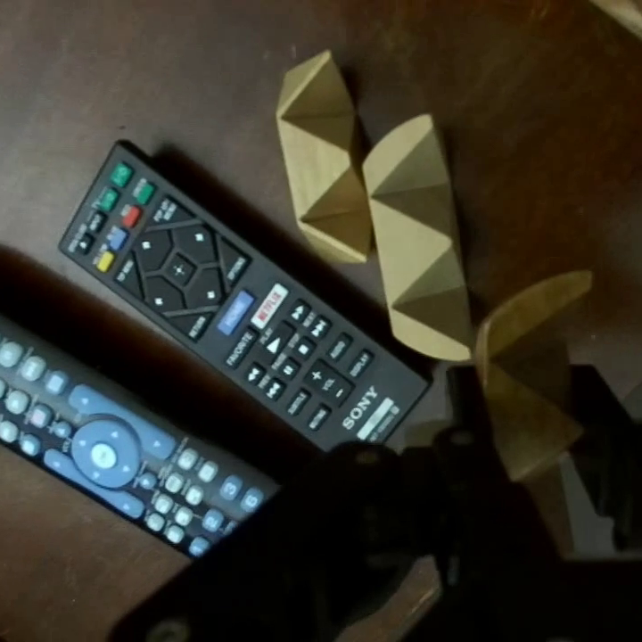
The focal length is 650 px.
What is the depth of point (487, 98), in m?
0.21
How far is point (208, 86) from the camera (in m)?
0.22
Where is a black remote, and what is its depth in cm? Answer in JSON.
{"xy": [147, 239], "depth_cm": 21.4}
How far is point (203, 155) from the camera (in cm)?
22.6
